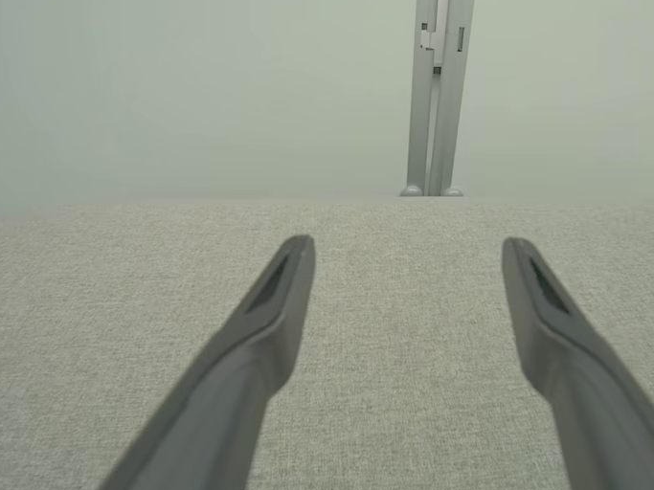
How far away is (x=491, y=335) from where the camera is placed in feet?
0.917

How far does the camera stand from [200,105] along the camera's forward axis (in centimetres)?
73.7

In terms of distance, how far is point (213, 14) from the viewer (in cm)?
66.8

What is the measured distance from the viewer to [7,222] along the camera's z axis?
463 millimetres

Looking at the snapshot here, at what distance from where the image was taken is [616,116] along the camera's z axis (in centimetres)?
71.6

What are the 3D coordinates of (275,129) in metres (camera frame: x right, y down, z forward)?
(-0.080, -0.184, 0.754)

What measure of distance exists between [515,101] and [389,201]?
39.1cm

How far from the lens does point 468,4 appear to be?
638mm

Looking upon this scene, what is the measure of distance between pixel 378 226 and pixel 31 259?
27.6 centimetres

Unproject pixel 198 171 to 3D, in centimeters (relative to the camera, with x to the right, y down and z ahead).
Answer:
(-20.6, -12.1, 79.2)

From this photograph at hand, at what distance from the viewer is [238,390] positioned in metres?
0.072

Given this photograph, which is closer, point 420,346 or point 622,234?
point 420,346

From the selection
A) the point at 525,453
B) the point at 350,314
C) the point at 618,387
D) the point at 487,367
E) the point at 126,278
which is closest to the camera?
the point at 618,387

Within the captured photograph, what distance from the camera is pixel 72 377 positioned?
276 mm

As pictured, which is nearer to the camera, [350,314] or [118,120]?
[350,314]

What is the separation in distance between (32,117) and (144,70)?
0.191 metres

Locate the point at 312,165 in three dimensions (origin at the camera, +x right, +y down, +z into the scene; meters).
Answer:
(-0.022, -0.134, 0.784)

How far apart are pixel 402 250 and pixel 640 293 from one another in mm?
177

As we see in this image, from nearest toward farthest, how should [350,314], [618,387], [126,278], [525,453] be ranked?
1. [618,387]
2. [525,453]
3. [350,314]
4. [126,278]

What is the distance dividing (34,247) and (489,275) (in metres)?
0.363

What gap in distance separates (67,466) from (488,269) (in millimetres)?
275

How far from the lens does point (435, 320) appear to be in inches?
11.60
